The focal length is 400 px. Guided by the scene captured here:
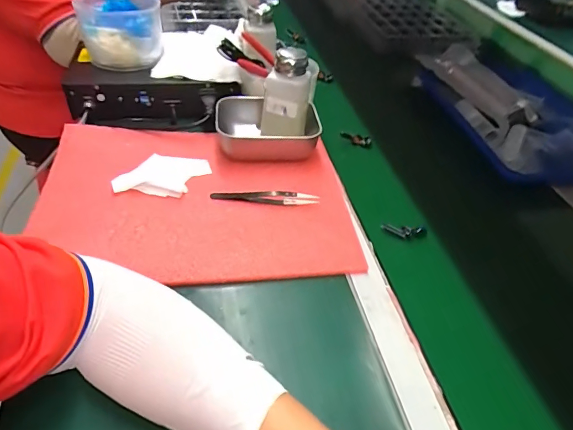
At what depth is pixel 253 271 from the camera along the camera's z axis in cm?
40.4

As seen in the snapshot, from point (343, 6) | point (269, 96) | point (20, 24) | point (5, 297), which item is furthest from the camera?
point (343, 6)

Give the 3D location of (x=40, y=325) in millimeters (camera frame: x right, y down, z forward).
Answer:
(-152, 68, 250)

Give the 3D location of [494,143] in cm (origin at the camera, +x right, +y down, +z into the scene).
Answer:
(31.3, -10.7, 61.0)

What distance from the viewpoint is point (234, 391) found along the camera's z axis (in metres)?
0.27

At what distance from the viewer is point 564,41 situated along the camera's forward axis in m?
1.14

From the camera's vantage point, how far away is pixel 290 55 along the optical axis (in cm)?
47.5

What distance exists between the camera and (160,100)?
22.35 inches

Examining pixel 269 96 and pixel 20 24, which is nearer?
pixel 269 96

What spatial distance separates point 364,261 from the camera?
430 millimetres

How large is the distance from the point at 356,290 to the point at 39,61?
73.4 centimetres

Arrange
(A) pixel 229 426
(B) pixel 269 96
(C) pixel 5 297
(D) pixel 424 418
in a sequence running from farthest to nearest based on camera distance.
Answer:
(B) pixel 269 96, (D) pixel 424 418, (A) pixel 229 426, (C) pixel 5 297

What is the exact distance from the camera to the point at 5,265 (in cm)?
23.5

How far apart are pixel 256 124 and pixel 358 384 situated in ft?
1.21

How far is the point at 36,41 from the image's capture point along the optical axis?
0.71m

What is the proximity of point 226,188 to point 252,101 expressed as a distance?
14.6 cm

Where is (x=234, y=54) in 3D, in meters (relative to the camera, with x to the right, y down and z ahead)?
(-0.073, -0.224, 0.565)

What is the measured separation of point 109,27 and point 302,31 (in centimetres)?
40.5

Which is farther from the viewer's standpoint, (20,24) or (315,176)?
(20,24)

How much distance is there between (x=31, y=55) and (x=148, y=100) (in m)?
0.37

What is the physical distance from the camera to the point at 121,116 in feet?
1.87

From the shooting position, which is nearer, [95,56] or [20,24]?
[95,56]

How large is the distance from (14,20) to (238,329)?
72.4 cm
